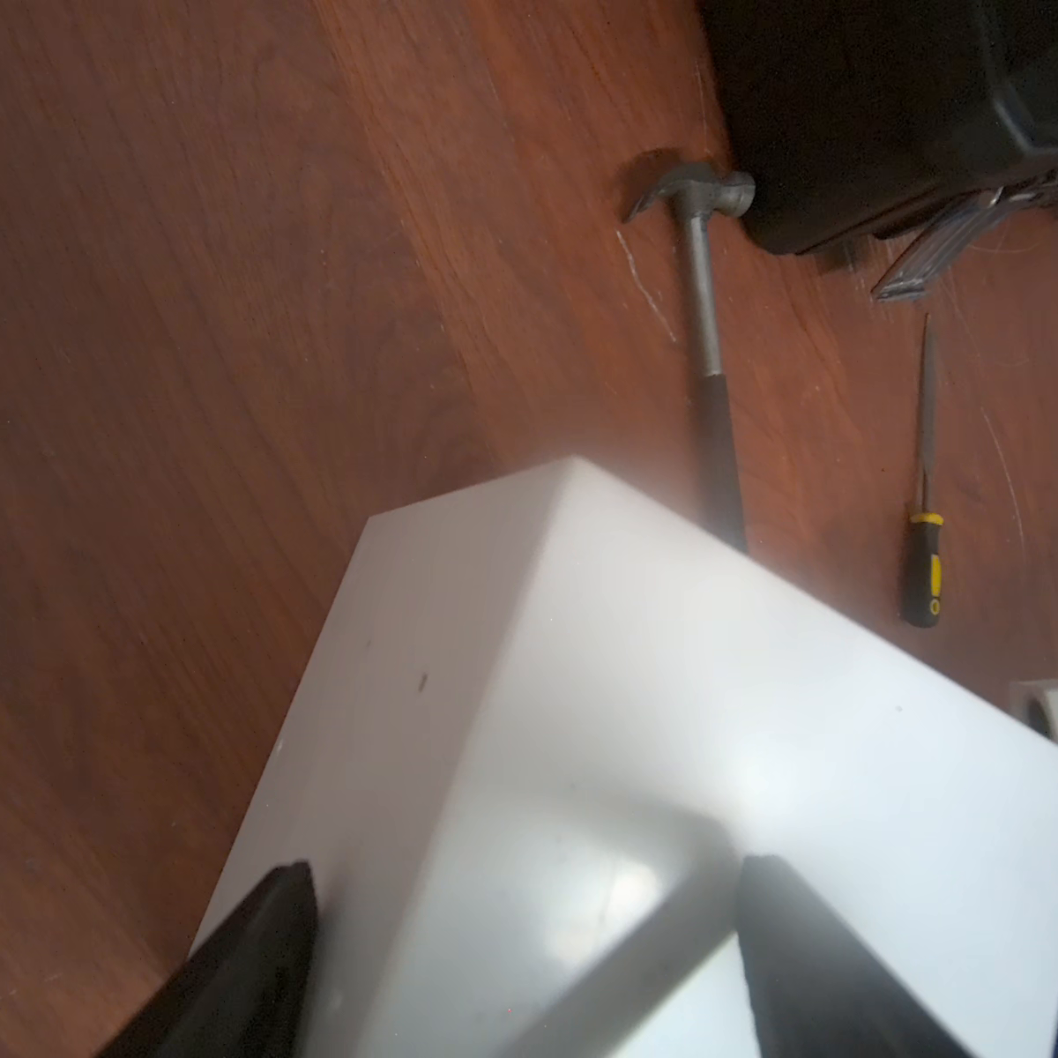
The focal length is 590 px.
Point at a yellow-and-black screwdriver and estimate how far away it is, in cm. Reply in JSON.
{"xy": [922, 563], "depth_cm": 33.4}
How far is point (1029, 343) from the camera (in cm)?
38.8
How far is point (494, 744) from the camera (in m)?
0.084
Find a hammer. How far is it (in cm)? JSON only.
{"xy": [704, 196], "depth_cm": 25.8}
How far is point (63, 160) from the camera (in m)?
0.172
